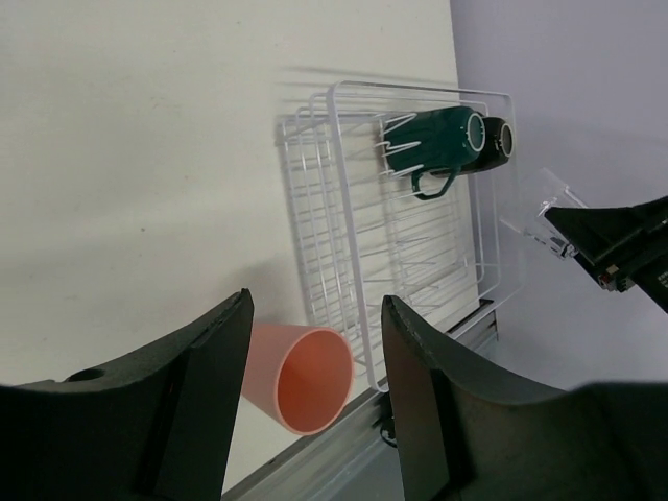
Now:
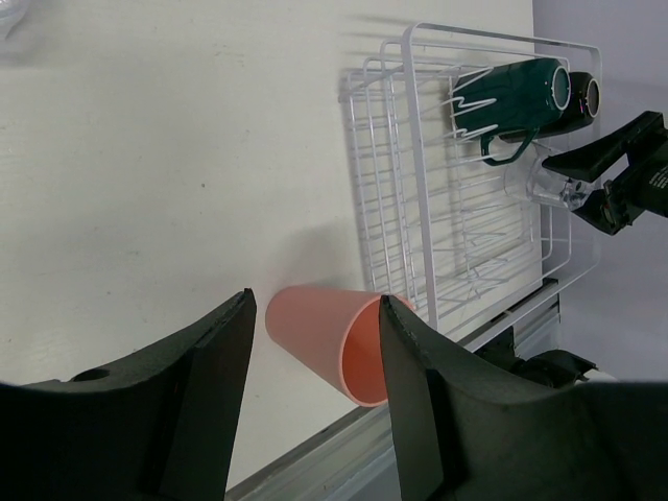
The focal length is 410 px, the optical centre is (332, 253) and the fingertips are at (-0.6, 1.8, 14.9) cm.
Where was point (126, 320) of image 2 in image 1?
[64, 365]
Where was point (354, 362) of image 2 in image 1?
[292, 393]
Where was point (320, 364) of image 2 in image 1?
[258, 396]
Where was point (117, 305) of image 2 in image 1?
[54, 350]
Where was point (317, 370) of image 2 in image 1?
[256, 402]
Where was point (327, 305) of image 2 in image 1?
[264, 340]
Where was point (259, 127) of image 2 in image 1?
[197, 172]
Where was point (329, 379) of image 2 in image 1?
[267, 411]
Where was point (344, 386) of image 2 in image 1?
[281, 418]
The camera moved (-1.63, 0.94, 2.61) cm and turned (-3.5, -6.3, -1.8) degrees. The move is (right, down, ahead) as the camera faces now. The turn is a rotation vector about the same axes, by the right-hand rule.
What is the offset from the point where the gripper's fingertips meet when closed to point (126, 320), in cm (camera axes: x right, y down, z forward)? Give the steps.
Same point in image 1: (64, 365)
Lens distortion: small
Corrected for the turn = (64, 365) rotated by (3.5, 6.3, 1.8) degrees = (125, 325)
Parallax in y = 325 - 320 = 5 px, too small to triangulate
Estimated depth ≈ 31.4 cm
Right of the camera = (x - centre x) × depth / focal length = (126 - 332) × 31.4 / 410 = -15.8 cm
Down from the camera = (y - centre y) × depth / focal length = (320 - 253) × 31.4 / 410 = 5.1 cm
From the fingertips = (right, down, depth) - fingertips = (-15.8, 5.1, 31.4) - (-0.6, 1.8, 14.9) = (-15.2, 3.3, 16.5) cm
Between the fingers? no
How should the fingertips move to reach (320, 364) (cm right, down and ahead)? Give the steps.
Same point in image 1: (258, 396)
Lens distortion: small
Corrected for the turn = (258, 396) rotated by (3.5, 6.3, 1.8) degrees = (301, 365)
Parallax in x = 301 - 320 = -19 px
Pixels from centre = 301 - 332 = -31 px
Depth = (focal length × move right - pixels from centre × move ahead) / parallax = (410 × (-1.63) - (-31) × 2.61) / (-19) = (-668.3 - (-80.91)) / (-19) = -587.39 / (-19) = 30.9 cm
Right of the camera = (x - centre x) × depth / focal length = (320 - 332) × 30.9 / 410 = -0.9 cm
Down from the camera = (y - centre y) × depth / focal length = (364 - 253) × 30.9 / 410 = 8.4 cm
From the fingertips = (right, down, depth) - fingertips = (-0.9, 8.4, 30.9) - (-0.6, 1.8, 14.9) = (-0.3, 6.6, 16.0) cm
Between the fingers? no
